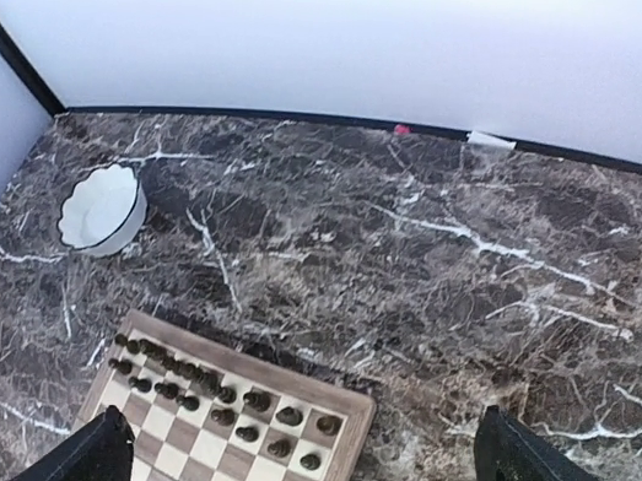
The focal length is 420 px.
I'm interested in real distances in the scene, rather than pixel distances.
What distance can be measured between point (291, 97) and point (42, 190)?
46.3 cm

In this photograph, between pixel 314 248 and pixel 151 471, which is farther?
pixel 314 248

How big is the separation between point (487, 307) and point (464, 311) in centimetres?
2.5

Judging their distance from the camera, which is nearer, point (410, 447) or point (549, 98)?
point (410, 447)

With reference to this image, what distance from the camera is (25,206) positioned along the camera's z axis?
61.3 cm

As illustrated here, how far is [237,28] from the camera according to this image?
49.8 cm

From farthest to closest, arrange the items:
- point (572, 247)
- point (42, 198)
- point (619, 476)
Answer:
point (42, 198) > point (572, 247) > point (619, 476)

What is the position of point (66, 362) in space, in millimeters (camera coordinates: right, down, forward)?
(-318, 156, 448)

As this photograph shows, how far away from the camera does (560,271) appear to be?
0.399 metres

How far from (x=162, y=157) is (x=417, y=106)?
1.230 feet

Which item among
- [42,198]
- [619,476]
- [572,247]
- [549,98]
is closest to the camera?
[619,476]

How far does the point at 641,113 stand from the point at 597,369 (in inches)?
12.17

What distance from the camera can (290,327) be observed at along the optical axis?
1.403ft

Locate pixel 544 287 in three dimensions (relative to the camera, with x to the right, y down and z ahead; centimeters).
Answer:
(23.2, 5.0, 39.5)

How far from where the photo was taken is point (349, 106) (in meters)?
0.565

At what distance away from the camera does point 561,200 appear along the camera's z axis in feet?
1.440

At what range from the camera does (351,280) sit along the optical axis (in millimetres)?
442

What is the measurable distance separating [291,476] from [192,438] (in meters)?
0.103

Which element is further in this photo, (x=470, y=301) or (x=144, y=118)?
(x=144, y=118)

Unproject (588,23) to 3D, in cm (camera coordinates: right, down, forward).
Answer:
(28.3, -22.2, 33.9)

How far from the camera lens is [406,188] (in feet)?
1.594

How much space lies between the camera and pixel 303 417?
1.164ft

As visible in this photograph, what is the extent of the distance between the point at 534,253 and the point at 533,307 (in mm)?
62
